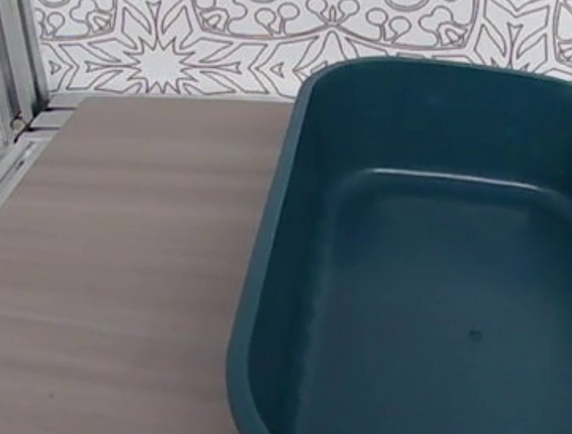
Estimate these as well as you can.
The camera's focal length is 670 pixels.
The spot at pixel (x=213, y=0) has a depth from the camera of 43.4 cm.
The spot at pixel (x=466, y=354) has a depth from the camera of 25.4 cm.
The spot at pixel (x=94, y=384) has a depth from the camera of 24.2 cm.
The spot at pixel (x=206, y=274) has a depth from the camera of 29.3 cm.
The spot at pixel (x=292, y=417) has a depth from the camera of 22.4 cm.
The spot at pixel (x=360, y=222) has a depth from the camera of 31.5 cm.
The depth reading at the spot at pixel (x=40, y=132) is 45.5 cm.
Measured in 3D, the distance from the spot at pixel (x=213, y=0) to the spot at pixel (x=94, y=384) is 28.6 cm.
